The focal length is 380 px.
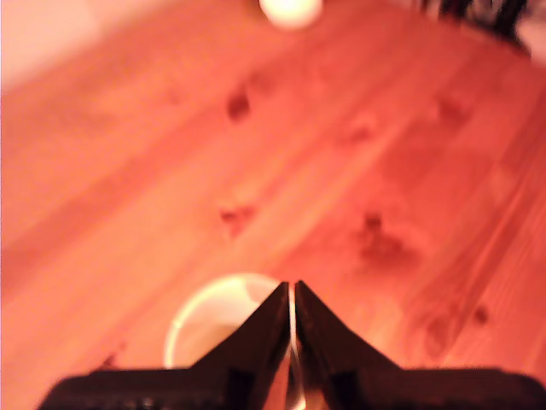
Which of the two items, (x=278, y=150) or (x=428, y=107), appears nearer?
(x=278, y=150)

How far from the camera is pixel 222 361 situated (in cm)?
7.9

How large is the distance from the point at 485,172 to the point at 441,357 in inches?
7.45

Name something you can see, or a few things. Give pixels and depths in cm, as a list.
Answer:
- table (383,172): 37.3 cm
- coffee cup (214,329): 23.9 cm

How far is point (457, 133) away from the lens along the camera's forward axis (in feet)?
1.319

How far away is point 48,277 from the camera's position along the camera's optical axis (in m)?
0.310

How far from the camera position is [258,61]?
0.461 meters

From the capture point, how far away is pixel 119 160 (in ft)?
1.234

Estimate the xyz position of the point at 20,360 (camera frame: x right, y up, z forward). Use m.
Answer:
(-0.182, -0.108, 0.275)

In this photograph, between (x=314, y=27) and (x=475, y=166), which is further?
(x=314, y=27)

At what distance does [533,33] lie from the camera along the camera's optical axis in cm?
102.8

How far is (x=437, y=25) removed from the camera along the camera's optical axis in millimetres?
509

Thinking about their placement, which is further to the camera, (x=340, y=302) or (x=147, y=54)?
(x=147, y=54)

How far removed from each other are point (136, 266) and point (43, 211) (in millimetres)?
106

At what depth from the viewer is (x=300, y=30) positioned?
497 millimetres

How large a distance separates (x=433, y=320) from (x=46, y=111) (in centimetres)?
42.5

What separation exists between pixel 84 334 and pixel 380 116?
0.343 meters

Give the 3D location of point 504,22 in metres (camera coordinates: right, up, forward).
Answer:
(0.597, 0.484, 1.005)
